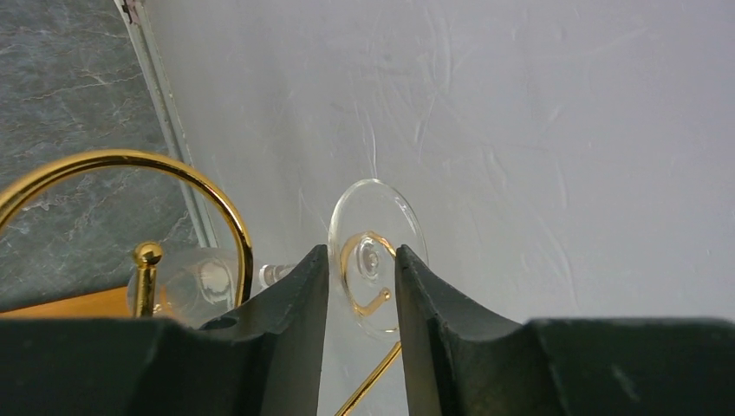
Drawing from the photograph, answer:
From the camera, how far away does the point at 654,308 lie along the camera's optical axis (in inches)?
9.34

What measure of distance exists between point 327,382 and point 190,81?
396mm

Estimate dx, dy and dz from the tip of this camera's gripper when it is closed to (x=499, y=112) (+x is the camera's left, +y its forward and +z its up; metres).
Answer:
(-0.096, 0.113, 0.085)

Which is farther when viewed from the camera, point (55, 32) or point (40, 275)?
point (55, 32)

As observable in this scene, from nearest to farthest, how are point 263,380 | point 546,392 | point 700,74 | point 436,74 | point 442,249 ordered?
point 546,392 < point 263,380 < point 700,74 < point 436,74 < point 442,249

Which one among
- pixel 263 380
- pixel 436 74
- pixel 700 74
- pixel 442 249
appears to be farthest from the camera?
pixel 442 249

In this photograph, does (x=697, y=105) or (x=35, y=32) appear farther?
(x=35, y=32)

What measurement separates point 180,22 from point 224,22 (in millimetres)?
75

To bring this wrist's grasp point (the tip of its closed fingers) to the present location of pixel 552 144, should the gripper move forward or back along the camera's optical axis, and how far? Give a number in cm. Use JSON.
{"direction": "forward", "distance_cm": 9.9}

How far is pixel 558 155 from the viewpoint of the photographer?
0.248 meters

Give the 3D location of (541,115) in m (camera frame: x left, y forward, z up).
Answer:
(-0.117, 0.248, 0.062)

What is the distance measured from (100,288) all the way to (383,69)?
1.094 ft

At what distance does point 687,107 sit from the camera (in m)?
0.206

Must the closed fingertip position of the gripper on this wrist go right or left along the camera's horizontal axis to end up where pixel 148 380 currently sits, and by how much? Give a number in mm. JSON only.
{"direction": "left", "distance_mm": 17}

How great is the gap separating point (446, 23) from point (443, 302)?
0.790 feet

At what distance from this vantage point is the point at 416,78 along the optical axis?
291mm

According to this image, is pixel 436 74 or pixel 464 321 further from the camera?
pixel 436 74

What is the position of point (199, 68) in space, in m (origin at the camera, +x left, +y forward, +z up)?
(0.192, 0.431, 0.164)

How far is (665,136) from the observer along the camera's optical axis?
0.214 metres

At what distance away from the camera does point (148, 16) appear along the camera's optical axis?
42.9 centimetres

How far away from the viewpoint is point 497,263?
11.41 inches

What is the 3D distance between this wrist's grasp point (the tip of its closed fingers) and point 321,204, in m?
0.235

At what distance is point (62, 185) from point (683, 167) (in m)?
0.482

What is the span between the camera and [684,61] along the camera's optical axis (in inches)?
7.96

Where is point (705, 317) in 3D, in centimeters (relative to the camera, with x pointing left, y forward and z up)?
(-20.4, 22.3, -6.5)

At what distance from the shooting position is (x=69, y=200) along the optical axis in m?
0.347

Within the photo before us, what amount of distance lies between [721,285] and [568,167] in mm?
107
